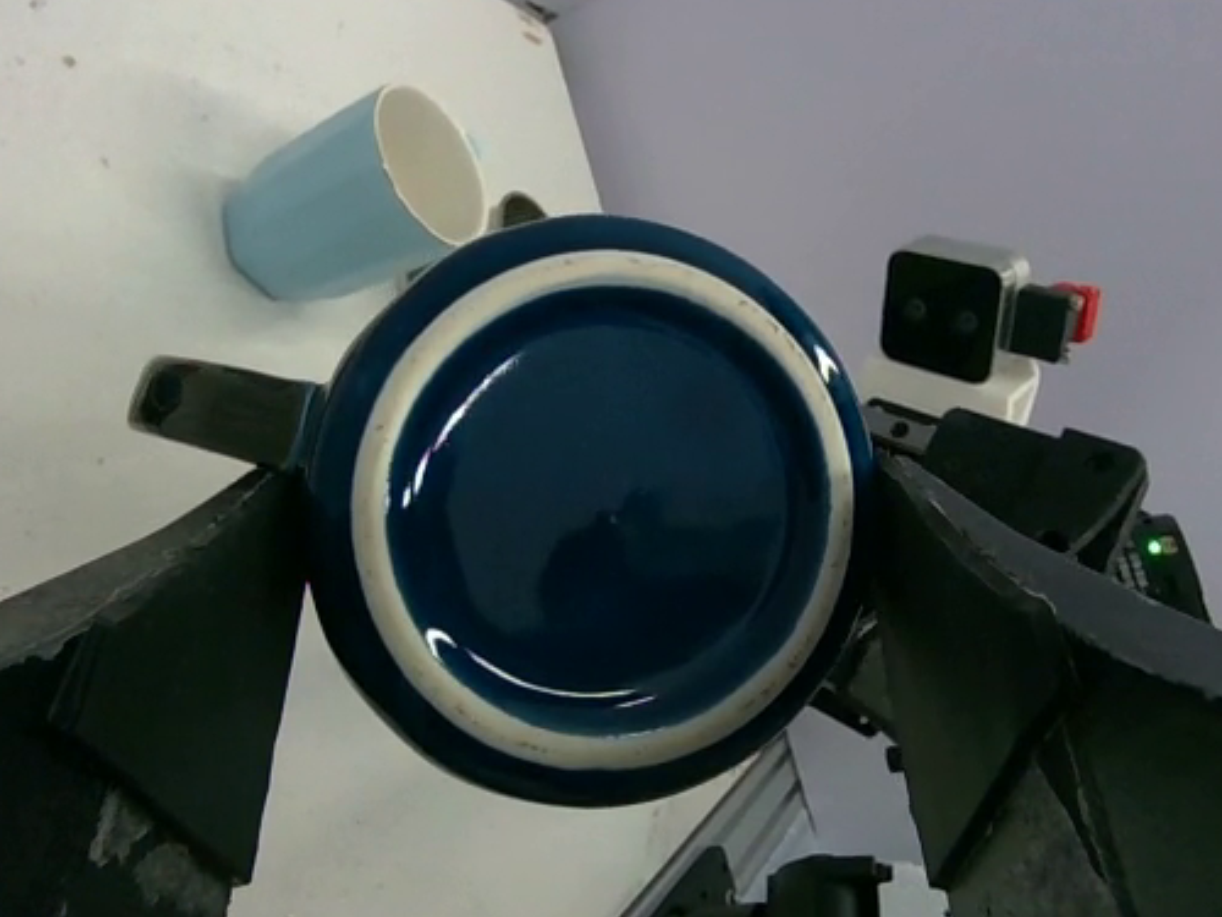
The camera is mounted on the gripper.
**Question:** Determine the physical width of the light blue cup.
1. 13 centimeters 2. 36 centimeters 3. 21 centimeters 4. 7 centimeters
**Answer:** 4

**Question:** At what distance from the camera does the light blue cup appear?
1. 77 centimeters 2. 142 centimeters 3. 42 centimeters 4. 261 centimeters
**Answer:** 3

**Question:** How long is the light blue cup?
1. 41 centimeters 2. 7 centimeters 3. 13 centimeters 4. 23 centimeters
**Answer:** 3

